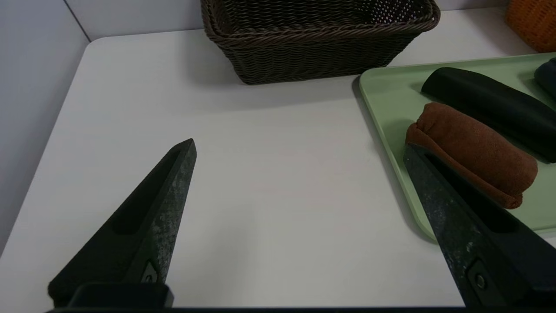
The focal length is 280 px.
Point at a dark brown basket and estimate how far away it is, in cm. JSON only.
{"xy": [286, 40], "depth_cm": 31.9}
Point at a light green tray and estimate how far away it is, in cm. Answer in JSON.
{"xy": [391, 85], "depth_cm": 40.9}
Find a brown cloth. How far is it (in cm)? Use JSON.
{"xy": [495, 165], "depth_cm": 26.3}
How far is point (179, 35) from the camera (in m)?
0.49
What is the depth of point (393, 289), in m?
0.26
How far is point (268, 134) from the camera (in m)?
0.36
